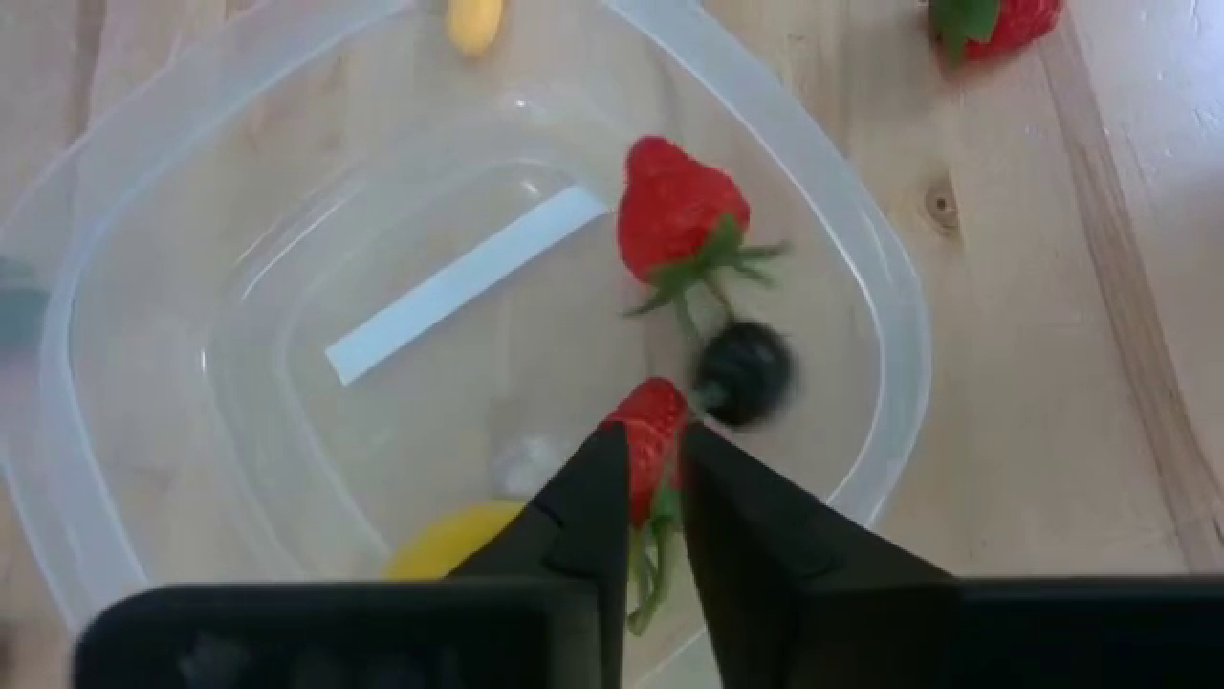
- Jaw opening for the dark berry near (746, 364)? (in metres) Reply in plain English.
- The real-world width of the dark berry near (746, 364) is close to 0.025m.
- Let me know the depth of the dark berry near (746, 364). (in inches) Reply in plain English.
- From where the picture was taken, the dark berry near (746, 364) is about 5.6in away.
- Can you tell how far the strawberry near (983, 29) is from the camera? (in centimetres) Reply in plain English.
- Looking through the camera, the strawberry near (983, 29) is about 16.4cm away.
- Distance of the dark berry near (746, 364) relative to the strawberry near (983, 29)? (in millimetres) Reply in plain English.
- The distance of the strawberry near (983, 29) from the dark berry near (746, 364) is about 113mm.
